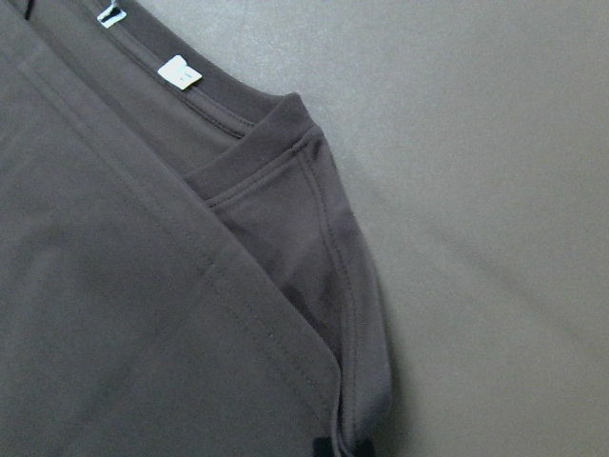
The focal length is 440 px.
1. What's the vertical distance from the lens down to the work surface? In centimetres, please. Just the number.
18.0
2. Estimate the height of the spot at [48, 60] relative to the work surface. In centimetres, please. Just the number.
0.0
